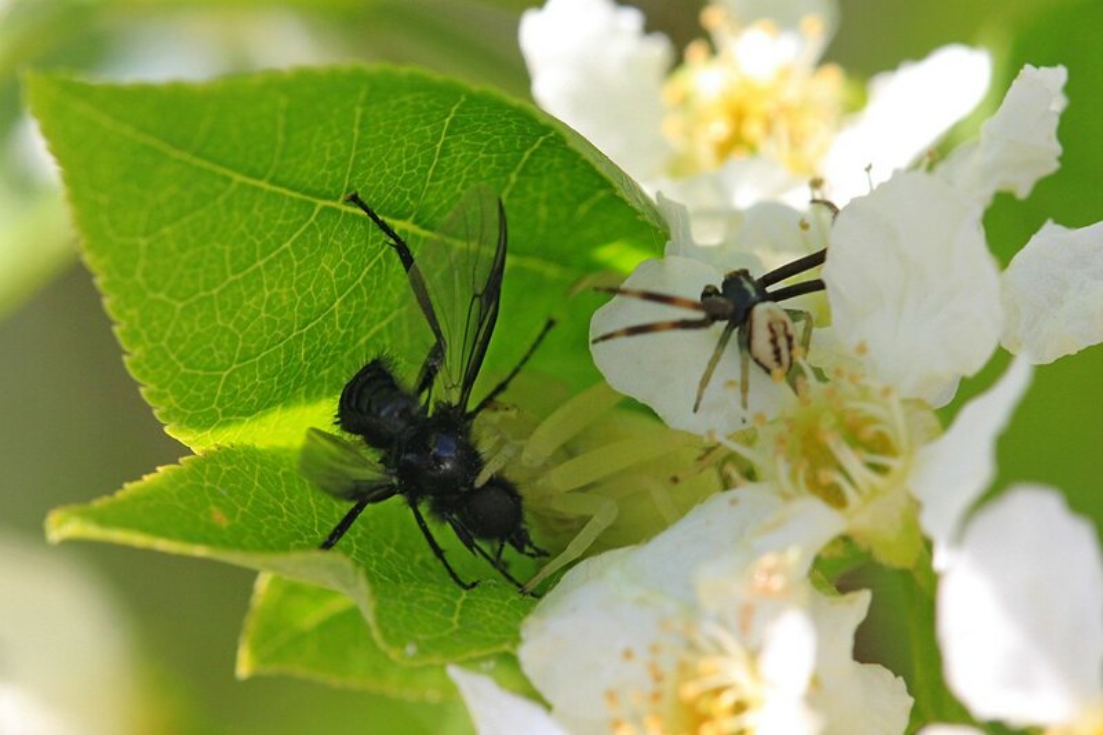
- For a 0.9 inches opening, is the green leaf at (291,244) narrow enough? (yes/no)
- Yes.
- Say how far the green leaf at (291,244) is from the black fly at (423,421). Answer in inches. Reply in plain English.
- From the green leaf at (291,244) to the black fly at (423,421) it is 0.3 inches.
- Tell me how long the black fly at (423,421) is, end to end. Answer in inches. Reply in plain English.
- In real life, the black fly at (423,421) is about 0.6 inches long.
